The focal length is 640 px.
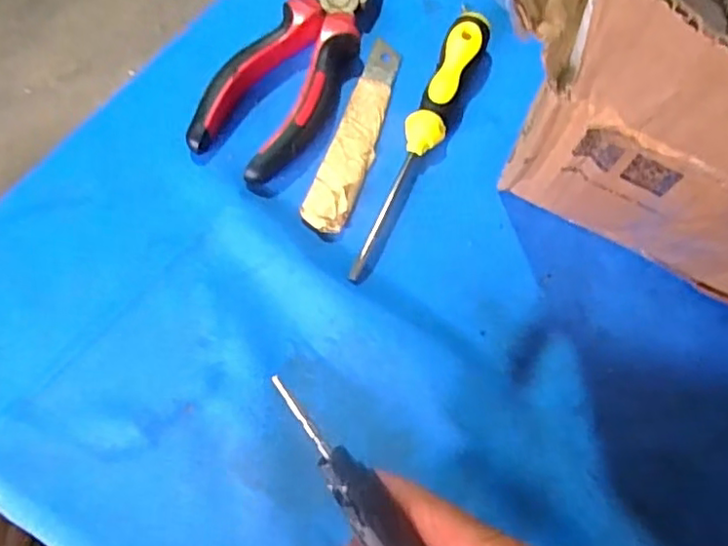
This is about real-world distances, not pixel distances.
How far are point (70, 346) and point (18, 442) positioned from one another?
4.5 centimetres

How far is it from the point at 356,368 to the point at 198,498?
8.6 cm

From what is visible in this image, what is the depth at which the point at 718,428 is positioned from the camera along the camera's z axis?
288mm

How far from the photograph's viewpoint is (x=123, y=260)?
30.1cm

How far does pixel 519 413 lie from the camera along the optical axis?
0.923ft

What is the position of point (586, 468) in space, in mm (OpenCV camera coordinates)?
(96, 84, 275)

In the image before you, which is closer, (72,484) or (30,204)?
(72,484)

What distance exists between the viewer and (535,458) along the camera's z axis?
27.3cm

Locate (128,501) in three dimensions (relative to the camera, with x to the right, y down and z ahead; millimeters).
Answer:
(-98, 95, 267)

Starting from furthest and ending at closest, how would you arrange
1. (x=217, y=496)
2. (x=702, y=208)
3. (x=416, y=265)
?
1. (x=416, y=265)
2. (x=217, y=496)
3. (x=702, y=208)

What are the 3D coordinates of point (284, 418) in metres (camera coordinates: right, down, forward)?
(-0.035, 0.064, 0.282)

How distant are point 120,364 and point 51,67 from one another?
3.270 feet

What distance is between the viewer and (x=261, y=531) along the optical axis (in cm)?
26.5

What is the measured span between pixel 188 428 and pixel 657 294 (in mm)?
227

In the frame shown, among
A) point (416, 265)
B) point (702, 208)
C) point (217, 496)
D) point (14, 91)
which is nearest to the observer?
point (702, 208)

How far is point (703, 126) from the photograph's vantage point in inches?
7.66

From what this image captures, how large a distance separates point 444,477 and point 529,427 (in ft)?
0.140

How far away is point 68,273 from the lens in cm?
29.7

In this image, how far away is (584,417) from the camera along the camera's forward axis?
0.286 m

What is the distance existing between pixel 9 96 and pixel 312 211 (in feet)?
3.237

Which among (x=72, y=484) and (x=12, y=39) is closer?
(x=72, y=484)

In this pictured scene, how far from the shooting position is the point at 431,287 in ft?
0.998

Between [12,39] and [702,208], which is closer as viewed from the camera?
[702,208]
